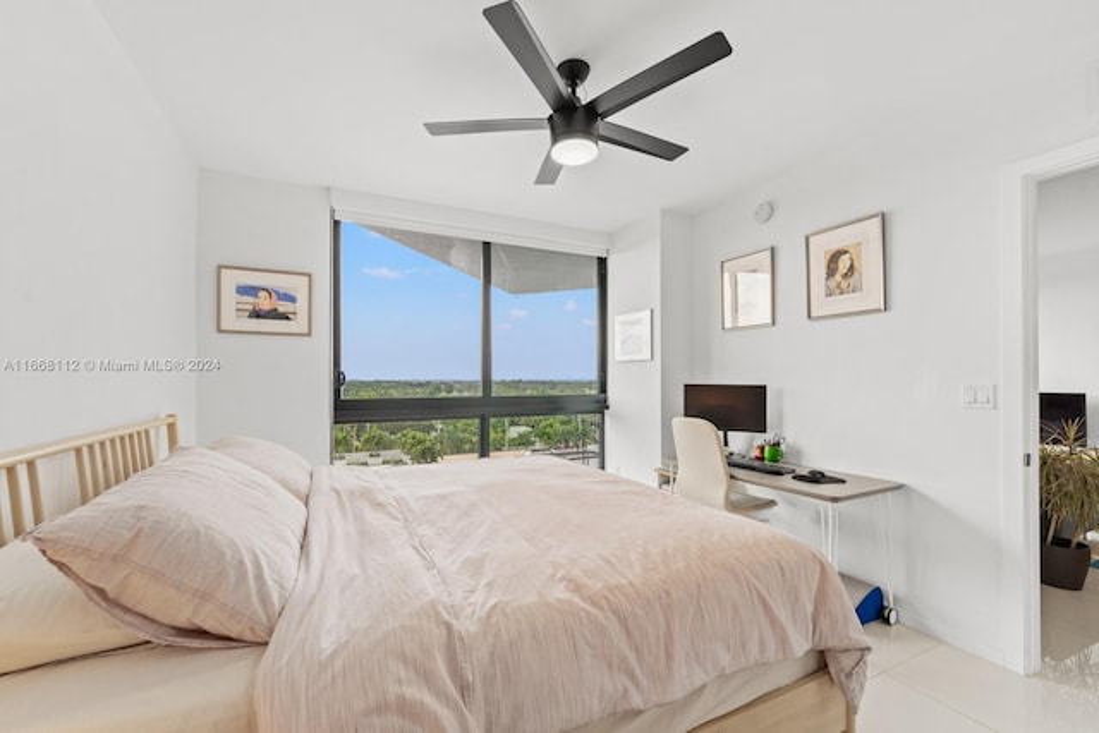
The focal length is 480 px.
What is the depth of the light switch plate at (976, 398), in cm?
219.1
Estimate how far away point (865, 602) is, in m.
2.469
